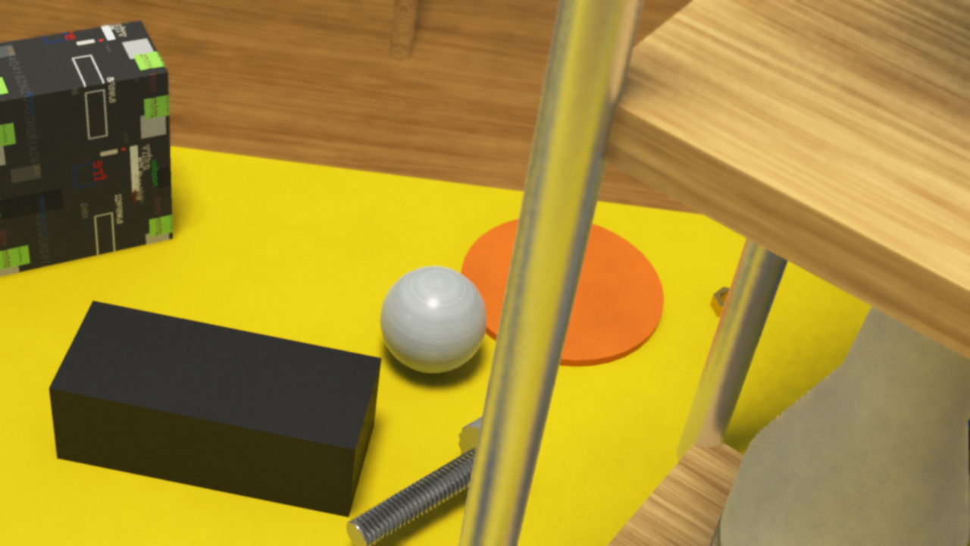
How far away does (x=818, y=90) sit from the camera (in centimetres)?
31.1

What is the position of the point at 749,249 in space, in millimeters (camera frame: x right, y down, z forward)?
(90, -8, 510)

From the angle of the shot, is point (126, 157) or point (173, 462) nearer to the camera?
point (173, 462)

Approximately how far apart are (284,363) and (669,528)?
0.502ft

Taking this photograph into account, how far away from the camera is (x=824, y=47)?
323 millimetres

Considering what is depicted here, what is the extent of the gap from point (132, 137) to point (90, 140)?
1.7 centimetres

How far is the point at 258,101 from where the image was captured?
5.962 feet

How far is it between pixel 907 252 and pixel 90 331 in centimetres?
35.1

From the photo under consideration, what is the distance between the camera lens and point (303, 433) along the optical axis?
0.525 metres

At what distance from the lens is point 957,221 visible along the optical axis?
28.5cm

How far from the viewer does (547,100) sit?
299 mm

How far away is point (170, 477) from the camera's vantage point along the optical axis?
54.9 centimetres

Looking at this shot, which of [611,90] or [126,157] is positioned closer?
[611,90]

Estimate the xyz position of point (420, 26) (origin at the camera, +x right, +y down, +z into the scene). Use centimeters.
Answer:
(-8.6, -32.6, 197.5)

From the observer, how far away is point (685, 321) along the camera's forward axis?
0.646 metres

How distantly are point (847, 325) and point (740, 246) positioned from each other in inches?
2.45
